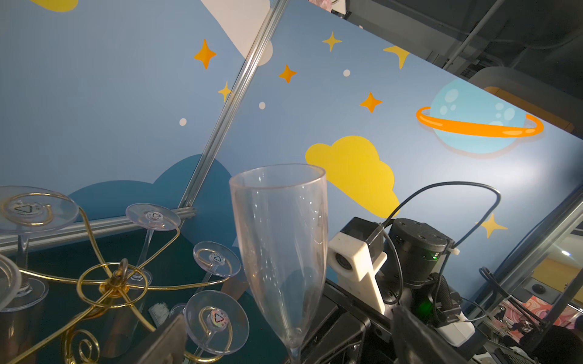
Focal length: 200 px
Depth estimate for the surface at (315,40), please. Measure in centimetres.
69.4 centimetres, roughly.
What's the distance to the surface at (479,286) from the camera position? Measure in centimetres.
I'd estimate 62.8 centimetres.
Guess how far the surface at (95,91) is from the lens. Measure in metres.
The camera is 0.424 metres from the surface at (95,91).
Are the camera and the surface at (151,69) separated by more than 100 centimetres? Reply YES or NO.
NO
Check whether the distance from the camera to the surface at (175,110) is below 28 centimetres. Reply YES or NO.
NO
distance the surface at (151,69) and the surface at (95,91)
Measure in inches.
They're about 4.9 inches apart.
